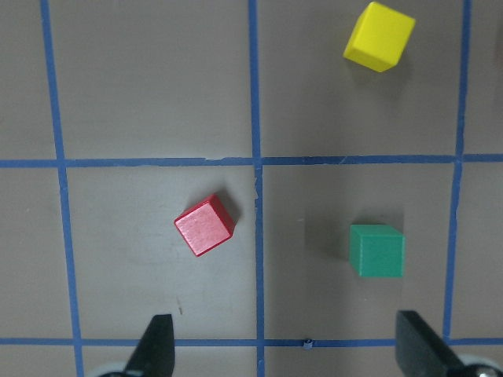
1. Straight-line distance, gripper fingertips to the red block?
~25.1 centimetres
